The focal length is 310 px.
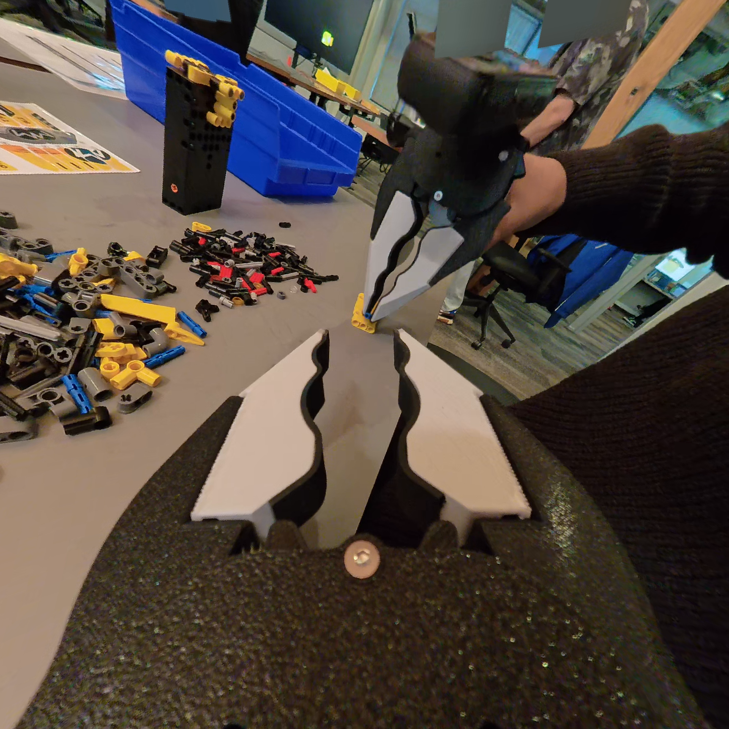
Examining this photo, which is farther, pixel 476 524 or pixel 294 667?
pixel 476 524

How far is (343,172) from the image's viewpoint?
498 mm

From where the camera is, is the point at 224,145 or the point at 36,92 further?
the point at 36,92

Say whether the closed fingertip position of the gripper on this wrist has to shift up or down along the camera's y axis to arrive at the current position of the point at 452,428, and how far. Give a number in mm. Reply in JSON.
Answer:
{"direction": "down", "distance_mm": 32}

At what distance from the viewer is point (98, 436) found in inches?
5.42

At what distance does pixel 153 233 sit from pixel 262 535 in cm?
28.4

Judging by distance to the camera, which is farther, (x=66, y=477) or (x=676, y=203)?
(x=676, y=203)

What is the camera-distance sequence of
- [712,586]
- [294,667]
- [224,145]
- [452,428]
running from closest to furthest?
[294,667] < [452,428] < [712,586] < [224,145]

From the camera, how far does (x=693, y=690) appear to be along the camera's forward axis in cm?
10.6

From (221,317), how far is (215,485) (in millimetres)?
181

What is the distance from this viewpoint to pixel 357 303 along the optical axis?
0.32 metres

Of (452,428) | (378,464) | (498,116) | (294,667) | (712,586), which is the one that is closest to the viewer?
(294,667)

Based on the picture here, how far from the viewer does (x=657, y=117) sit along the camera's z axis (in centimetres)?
410.9

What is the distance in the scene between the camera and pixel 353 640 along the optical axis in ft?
0.14

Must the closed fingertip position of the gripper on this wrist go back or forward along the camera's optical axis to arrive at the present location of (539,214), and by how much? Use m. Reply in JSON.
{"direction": "forward", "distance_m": 0.103}

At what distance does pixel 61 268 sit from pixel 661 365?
35.1cm

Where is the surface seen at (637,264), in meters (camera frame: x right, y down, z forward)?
(2.702, -0.987, 3.029)

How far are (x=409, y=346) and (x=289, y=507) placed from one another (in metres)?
0.07

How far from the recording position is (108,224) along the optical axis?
0.24m

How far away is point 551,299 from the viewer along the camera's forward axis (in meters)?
1.89

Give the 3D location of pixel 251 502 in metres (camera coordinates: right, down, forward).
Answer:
(-0.024, 0.029, 0.065)

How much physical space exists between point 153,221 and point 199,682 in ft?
1.06

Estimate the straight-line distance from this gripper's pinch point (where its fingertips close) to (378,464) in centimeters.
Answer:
8.8

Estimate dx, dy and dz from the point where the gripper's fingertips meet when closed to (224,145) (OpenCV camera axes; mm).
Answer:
(-134, -195, 140)

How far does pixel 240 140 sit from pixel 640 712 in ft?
1.68

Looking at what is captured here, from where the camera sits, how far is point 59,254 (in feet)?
0.63

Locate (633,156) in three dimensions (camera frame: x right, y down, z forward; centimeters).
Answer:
(21.2, -16.4, 24.1)
